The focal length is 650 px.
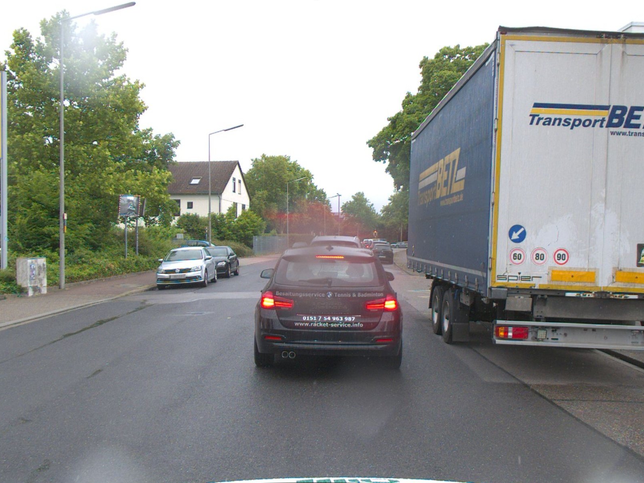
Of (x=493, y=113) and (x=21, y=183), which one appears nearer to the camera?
(x=493, y=113)

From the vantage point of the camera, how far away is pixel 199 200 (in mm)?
69453

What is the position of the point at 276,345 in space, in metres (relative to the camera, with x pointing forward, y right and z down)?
(6.99, -0.49, 1.06)

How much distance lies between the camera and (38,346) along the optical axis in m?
9.99

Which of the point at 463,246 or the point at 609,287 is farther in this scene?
the point at 463,246

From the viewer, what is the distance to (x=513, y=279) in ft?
23.9

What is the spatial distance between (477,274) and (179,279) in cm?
1675

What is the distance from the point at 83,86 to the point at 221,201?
40.7m

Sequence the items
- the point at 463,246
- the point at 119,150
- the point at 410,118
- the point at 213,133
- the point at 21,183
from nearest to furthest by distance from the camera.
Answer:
1. the point at 463,246
2. the point at 21,183
3. the point at 119,150
4. the point at 410,118
5. the point at 213,133

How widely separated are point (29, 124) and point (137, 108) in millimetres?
4754

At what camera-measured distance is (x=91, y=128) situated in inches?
1278

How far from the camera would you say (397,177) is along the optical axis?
4205 cm

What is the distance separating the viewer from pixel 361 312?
7.05 m

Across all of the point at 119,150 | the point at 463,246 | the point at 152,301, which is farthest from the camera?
the point at 119,150

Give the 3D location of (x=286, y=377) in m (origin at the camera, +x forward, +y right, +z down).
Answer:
(6.95, -0.38, 1.39)

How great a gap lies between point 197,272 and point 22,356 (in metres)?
13.9

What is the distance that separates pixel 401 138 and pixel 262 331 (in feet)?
104

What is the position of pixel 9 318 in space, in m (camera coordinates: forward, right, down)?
(13.78, -6.67, 1.57)

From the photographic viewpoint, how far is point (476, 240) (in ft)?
23.9

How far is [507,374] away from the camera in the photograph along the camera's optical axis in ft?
24.8

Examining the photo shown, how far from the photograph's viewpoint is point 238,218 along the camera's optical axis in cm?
7551

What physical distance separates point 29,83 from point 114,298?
14.1 metres
